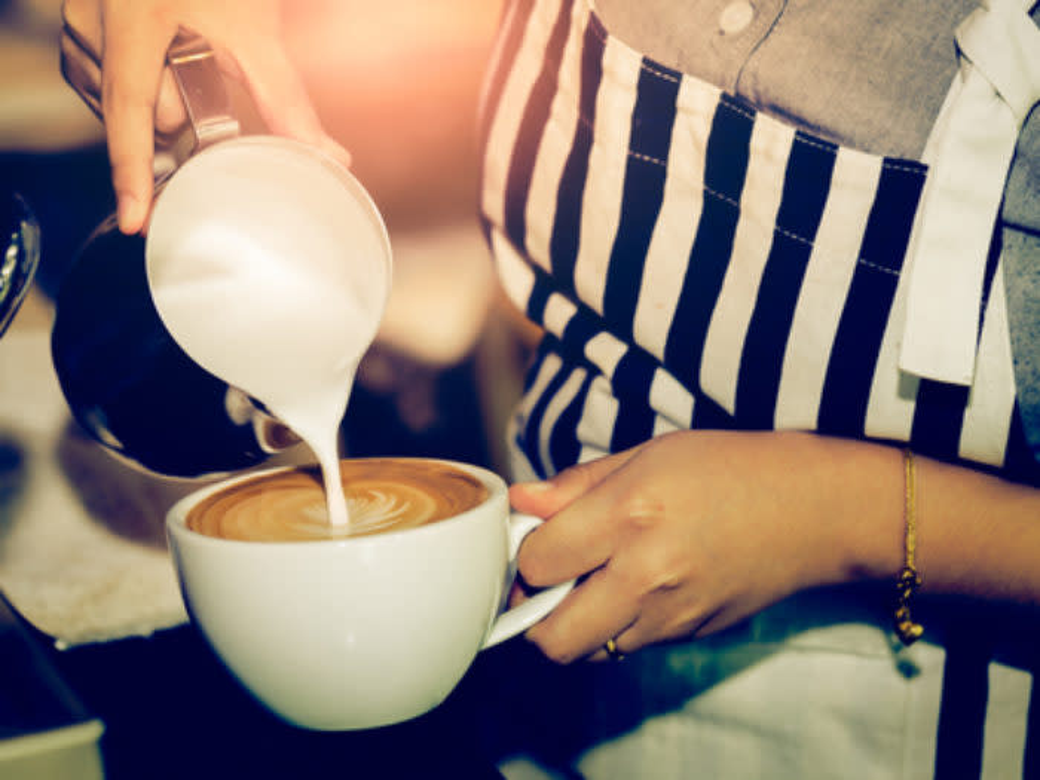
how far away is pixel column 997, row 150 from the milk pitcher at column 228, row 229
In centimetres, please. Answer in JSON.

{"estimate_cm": 25.1}

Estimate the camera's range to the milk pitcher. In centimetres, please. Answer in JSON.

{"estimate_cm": 32.4}

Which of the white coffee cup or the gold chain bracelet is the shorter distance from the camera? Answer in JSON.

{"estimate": "white coffee cup"}

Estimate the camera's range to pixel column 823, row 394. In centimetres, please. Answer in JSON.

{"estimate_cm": 35.4}

